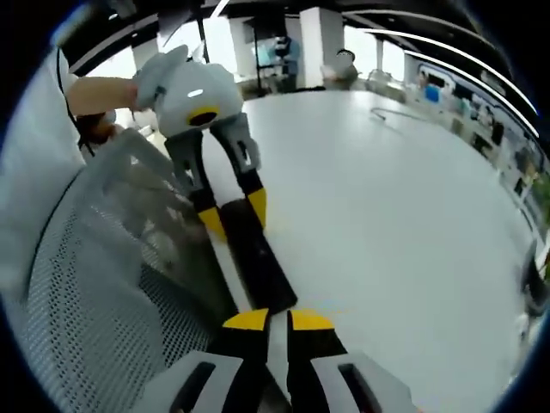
Estimate the distance from the camera to the spot at pixel [375, 163].
Answer: 30.3 centimetres
What is the true 3D distance from the spot at pixel [302, 132] to the spot at pixel [325, 232]?
Answer: 29.3 centimetres
If I'm looking through this camera, how far away is the spot at pixel [234, 194]?
Answer: 27.0 centimetres
Checking: how far is the spot at pixel [322, 159] from my camera right now?
Answer: 31.5 centimetres
At what distance from the camera does the spot at pixel [287, 144] appear?
Answer: 36.1 centimetres
What's the camera depth reading for the spot at pixel [325, 232]?
Answer: 21.4 centimetres
So how far is the spot at pixel [322, 159] from the spot at pixel [287, 144]?
Answer: 9.1 centimetres
